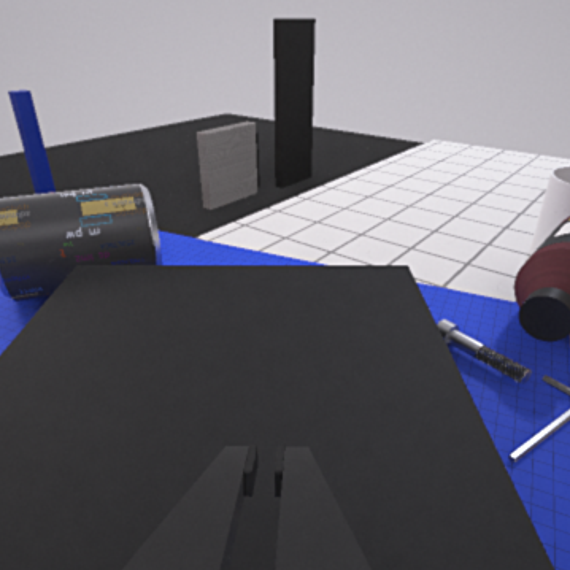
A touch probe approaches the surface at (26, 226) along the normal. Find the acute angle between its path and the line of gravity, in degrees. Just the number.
45

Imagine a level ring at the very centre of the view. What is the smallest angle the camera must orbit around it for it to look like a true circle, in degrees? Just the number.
61

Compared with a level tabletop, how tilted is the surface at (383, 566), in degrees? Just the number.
0

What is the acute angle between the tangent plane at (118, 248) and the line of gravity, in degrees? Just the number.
8

